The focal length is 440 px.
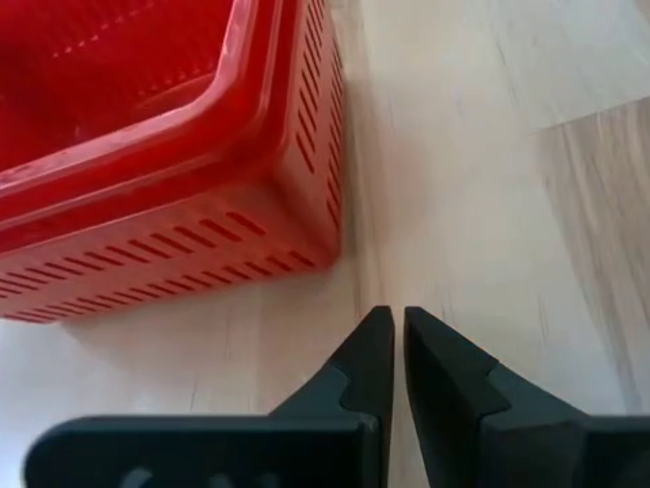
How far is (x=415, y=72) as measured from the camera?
149mm

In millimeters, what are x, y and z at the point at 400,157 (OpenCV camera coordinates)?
(23, -27, 135)

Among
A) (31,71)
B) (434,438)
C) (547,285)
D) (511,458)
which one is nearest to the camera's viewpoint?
(511,458)

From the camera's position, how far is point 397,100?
0.481ft

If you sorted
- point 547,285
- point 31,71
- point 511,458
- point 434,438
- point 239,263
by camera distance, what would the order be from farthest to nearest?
point 31,71, point 239,263, point 547,285, point 434,438, point 511,458

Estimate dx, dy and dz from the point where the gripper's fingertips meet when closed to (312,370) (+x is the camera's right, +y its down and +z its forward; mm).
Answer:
(-22, 13, 6)

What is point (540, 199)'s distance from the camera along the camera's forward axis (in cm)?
10.8

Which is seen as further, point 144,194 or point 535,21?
point 535,21

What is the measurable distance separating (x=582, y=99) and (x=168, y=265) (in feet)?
0.407

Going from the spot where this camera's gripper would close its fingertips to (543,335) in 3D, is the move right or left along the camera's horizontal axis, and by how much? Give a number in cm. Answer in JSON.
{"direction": "right", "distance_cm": 3.0}

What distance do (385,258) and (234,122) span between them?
2.27 inches

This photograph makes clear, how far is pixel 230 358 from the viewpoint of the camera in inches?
5.16

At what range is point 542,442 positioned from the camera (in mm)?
40

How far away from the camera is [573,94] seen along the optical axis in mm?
118

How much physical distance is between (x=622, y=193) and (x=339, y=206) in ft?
0.242

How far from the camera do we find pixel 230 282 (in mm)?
141

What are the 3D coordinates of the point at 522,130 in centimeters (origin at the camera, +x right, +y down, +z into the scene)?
(5.6, -3.2, 12.0)

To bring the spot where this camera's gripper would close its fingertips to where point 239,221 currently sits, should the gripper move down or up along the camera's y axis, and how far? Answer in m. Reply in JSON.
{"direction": "up", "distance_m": 0.025}

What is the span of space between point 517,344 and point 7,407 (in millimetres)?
178

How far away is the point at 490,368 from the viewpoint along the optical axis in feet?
0.228

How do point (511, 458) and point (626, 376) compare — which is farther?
point (626, 376)

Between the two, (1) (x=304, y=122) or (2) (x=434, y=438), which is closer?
(2) (x=434, y=438)

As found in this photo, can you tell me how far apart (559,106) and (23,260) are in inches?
5.82

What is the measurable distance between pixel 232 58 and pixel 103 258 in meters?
0.066

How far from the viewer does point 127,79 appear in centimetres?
19.9

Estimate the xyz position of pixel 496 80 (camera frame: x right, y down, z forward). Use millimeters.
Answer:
(53, -51, 132)

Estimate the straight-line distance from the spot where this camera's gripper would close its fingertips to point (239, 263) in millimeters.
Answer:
49
